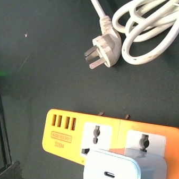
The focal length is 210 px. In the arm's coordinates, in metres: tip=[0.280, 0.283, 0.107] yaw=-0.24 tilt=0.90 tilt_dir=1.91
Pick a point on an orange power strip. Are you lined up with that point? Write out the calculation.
Orange power strip: at (94, 136)
Going straight down, the gripper lands at: (137, 171)
Error right in the picture: about -0.064 m
Error up in the picture: about 0.027 m
Picture right, in the arm's axes = (cos(yaw), sin(yaw)) = (cos(-0.24), sin(-0.24)) = (0.971, -0.238)
Picture up, in the arm's axes = (-sin(yaw), cos(yaw)) = (0.238, 0.971)
Move = error right * picture right + error up * picture up = -0.064 * (0.971, -0.238) + 0.027 * (0.238, 0.971) = (-0.056, 0.041) m
Target = tip + move = (0.280, 0.283) + (-0.056, 0.041) = (0.224, 0.324) m
Length of the move = sqrt((-0.056)^2 + 0.041^2) = 0.069 m
Lined up (within 0.02 m)? 0.069 >= 0.02, so no
